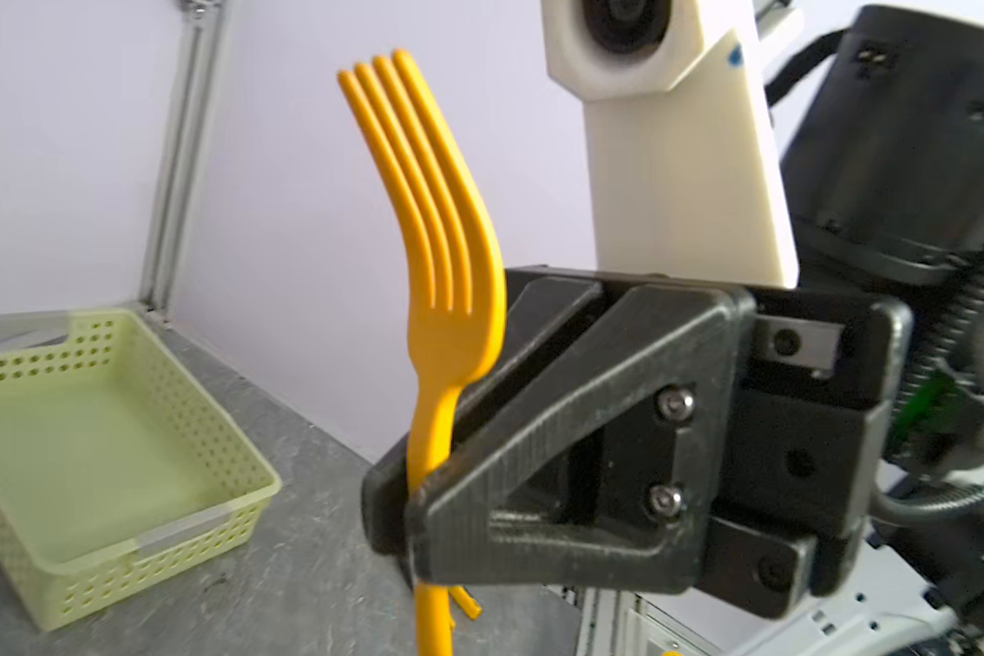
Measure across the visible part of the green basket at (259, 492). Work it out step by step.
Real size ~ 29.4 cm
Edges: (16, 316), (172, 576)
Apparent size = sqrt((172 - 16)**2 + (576 - 316)**2) = 303 px
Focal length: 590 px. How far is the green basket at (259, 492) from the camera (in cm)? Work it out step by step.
Depth = focal length * real size / apparent size = 590 * 29.4 / 303 = 57.2 cm
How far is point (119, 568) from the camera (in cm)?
45.6
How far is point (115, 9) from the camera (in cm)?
60.3
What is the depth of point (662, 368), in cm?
11.4
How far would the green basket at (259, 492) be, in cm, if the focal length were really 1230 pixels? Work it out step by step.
Depth = focal length * real size / apparent size = 1230 * 29.4 / 303 = 119.3 cm
